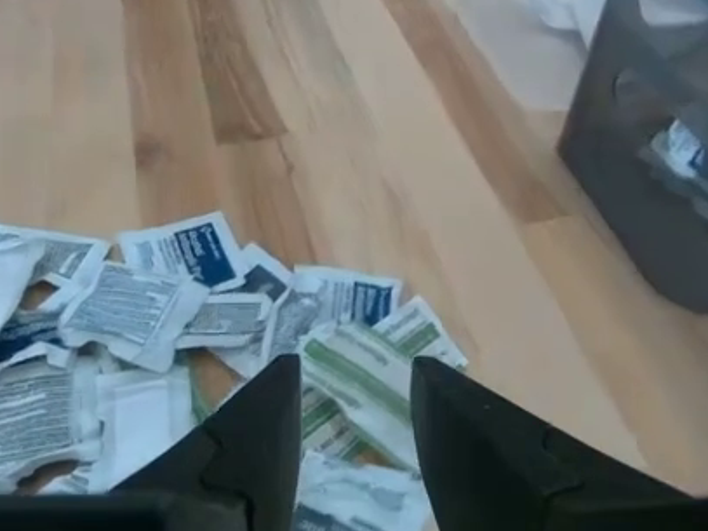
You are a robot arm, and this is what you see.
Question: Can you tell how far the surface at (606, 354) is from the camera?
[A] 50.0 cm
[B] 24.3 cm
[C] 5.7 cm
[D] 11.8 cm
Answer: [B]

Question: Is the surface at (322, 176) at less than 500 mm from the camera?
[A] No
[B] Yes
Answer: [B]

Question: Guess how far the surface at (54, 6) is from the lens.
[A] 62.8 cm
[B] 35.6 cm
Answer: [B]

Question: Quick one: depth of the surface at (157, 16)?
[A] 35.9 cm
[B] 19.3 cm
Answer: [A]

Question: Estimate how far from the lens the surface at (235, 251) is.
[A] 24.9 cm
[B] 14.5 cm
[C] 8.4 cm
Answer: [A]

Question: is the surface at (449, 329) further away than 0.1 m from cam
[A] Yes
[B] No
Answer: [A]

